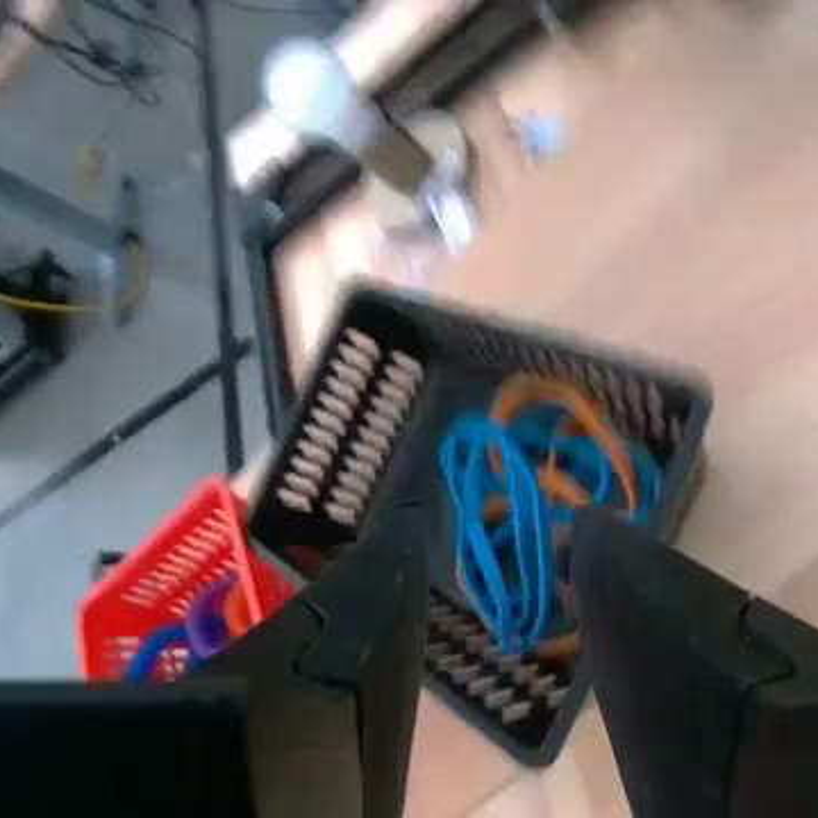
Q1. distance left right from fingers to the red basket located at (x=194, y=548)? (in inches) No need to be exact. Tell me briefly.
A1. It's 5 inches left.

Q2. Please report the distance between the lens and the red basket. (in inches) No need to be exact. Tell me briefly.
A2. 13 inches or so.

Q3. In this camera frame, is the red basket above or below where the gripper is pointing, i.e. should it move up or down? Tell me briefly.
A3. Looks like down.

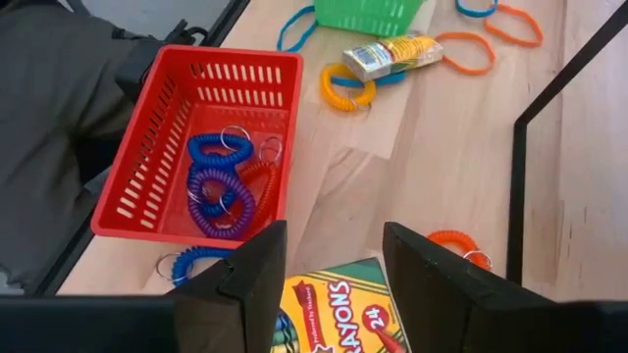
Q4. distance left right from fingers to the red basket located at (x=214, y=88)? (in inches) No need to be exact. Tell me briefly.
A4. It's 4 inches left.

Q5. Please report the distance between the lens and the red basket. (in inches) No need to be exact. Tell me briefly.
A5. 11 inches or so.

Q6. In this camera frame, is the red basket above or below where the gripper is pointing, i.e. should it move up or down? Tell me briefly.
A6. Looks like up.

